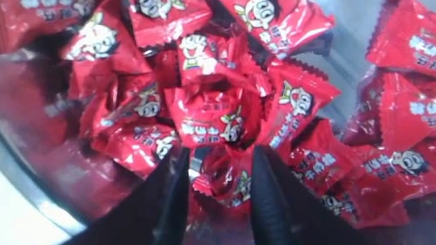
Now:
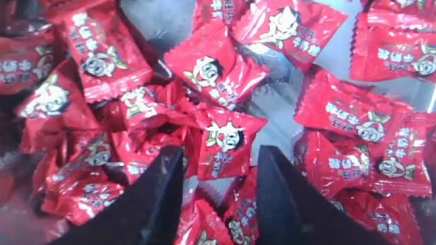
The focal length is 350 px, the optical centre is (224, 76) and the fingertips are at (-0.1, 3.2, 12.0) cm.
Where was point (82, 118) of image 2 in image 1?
[132, 61]
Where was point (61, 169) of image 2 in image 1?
[111, 114]
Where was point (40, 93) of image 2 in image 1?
[85, 33]
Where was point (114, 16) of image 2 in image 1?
out of view
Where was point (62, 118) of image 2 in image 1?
[112, 61]
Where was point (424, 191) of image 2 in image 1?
out of view
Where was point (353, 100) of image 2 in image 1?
out of view
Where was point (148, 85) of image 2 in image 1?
[209, 36]
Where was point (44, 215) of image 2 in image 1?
[93, 154]
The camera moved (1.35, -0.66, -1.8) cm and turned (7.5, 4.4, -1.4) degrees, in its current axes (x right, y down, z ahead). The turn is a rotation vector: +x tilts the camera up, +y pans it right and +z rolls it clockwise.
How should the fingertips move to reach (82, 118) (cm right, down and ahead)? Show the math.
In image 1: (132, 61)
Lens distortion: small
Without the rotation = (132, 61) rotated by (-7.5, -4.4, 1.4) degrees = (102, 104)
Parallax in x = 102 - 82 = 20 px
Pixels from centre = 102 - 224 = -122 px
Depth = (focal length × move right - pixels from centre × move ahead) / parallax = (350 × 1.35 - (-122) × (-1.8)) / 20 = (472.5 - 219.6) / 20 = 252.9 / 20 = 12.6 cm
Right of the camera = (x - centre x) × depth / focal length = (82 - 224) × 12.6 / 350 = -5.1 cm
Down from the camera = (y - centre y) × depth / focal length = (118 - 76) × 12.6 / 350 = 1.5 cm
From the fingertips = (right, down, depth) - fingertips = (-5.1, 1.5, 12.6) - (-0.1, 3.2, 12.0) = (-5.0, -1.7, 0.6) cm
Between the fingers? no
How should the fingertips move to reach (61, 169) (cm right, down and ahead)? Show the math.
In image 1: (111, 114)
Lens distortion: small
Without the rotation = (111, 114) rotated by (-7.5, -4.4, 1.4) degrees = (76, 160)
Parallax in x = 76 - 61 = 15 px
Pixels from centre = 76 - 224 = -148 px
Depth = (focal length × move right - pixels from centre × move ahead) / parallax = (350 × 1.35 - (-148) × (-1.8)) / 15 = (472.5 - 266.4) / 15 = 206.1 / 15 = 13.7 cm
Right of the camera = (x - centre x) × depth / focal length = (61 - 224) × 13.7 / 350 = -6.4 cm
Down from the camera = (y - centre y) × depth / focal length = (169 - 76) × 13.7 / 350 = 3.6 cm
From the fingertips = (right, down, depth) - fingertips = (-6.4, 3.6, 13.7) - (-0.1, 3.2, 12.0) = (-6.3, 0.4, 1.7) cm
Between the fingers? no
